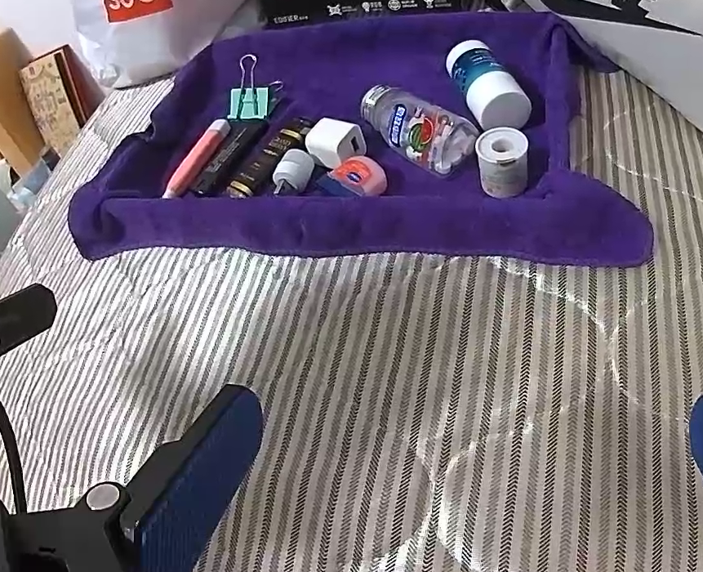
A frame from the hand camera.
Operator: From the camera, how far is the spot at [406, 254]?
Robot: Measured from the camera, the spot at [406, 254] is 0.284m away.
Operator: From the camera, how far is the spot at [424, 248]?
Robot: Measured from the camera, the spot at [424, 248] is 0.276m away.
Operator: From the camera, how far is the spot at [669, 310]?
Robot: Measured from the camera, the spot at [669, 310] is 0.215m away.
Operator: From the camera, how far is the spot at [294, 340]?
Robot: Measured from the camera, the spot at [294, 340] is 0.276m away.
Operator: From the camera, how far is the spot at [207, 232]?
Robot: Measured from the camera, the spot at [207, 232] is 0.320m away.
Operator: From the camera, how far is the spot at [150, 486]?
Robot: Measured from the camera, the spot at [150, 486] is 0.079m away.
